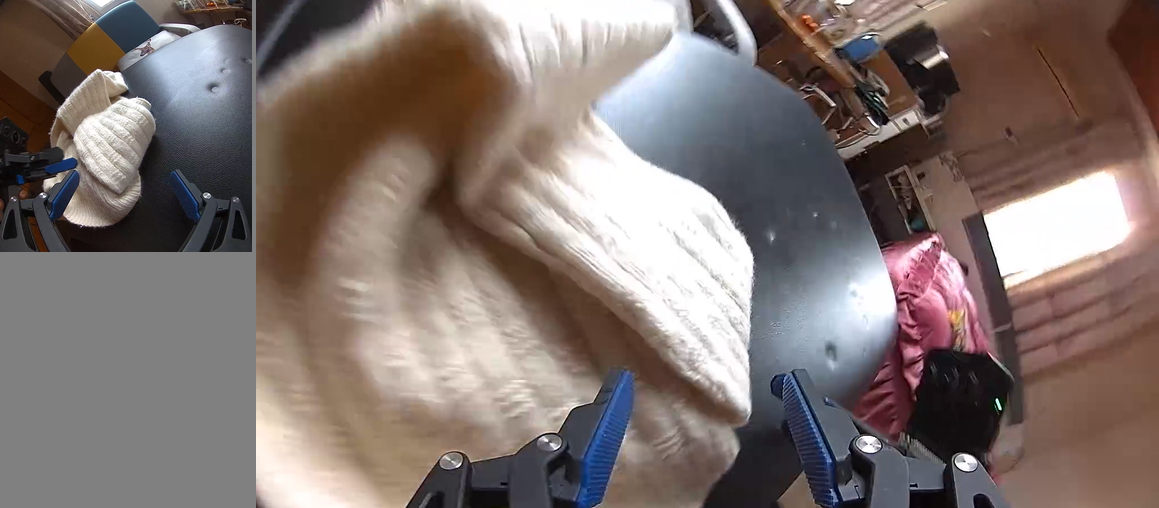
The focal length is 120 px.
Pixel [203, 144] — depth, in millimetres? Answer: 114 mm.
Work out how far the black leather tabletop at [214, 126] is from the camera's viewpoint. Measure in millimetres. Answer: 114 mm.
How far away does the deer-print cushion at [146, 48] sit from the point where this was shot, in millimetres? Answer: 634 mm.
Looking at this photo, what's the depth of pixel [36, 151], in millimetres? Answer: 1087 mm.
